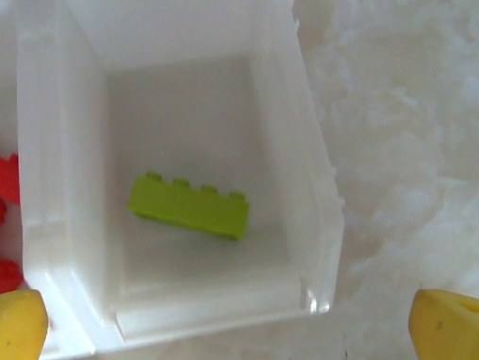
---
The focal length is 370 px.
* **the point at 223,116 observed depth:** 24.3 cm
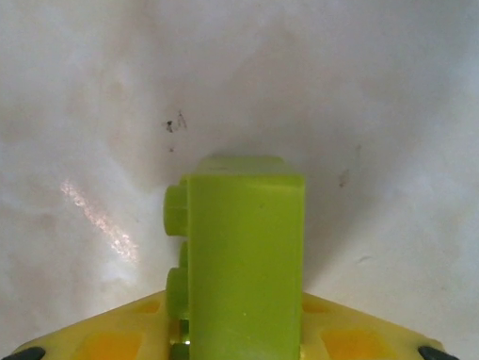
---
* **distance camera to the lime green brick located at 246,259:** 6.4 cm
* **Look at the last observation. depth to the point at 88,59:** 8.9 cm
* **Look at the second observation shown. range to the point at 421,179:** 9.0 cm
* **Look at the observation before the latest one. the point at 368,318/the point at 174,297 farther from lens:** the point at 368,318
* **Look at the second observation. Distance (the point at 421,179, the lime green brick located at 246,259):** 5.2 cm
